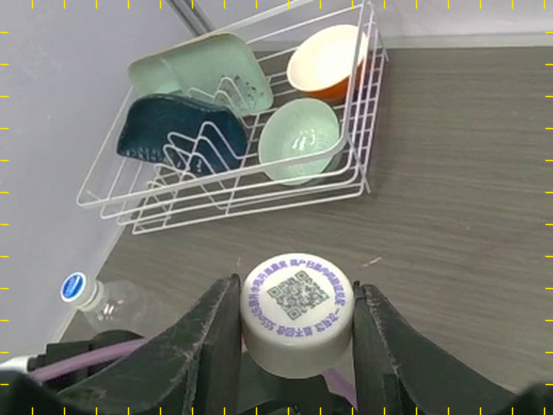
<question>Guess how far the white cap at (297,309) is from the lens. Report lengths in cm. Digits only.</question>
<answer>13.6</answer>
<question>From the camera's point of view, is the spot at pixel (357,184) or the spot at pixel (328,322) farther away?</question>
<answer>spot at pixel (357,184)</answer>
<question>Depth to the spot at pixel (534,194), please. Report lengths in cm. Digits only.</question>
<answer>58.9</answer>
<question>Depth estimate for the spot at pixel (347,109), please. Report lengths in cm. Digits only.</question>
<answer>63.1</answer>
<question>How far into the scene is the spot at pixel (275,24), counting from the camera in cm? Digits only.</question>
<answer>86.0</answer>
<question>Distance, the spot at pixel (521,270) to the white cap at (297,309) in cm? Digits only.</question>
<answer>48.2</answer>
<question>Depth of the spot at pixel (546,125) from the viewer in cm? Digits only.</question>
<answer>62.5</answer>
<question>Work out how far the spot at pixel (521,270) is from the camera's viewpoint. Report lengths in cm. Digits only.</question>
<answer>55.3</answer>
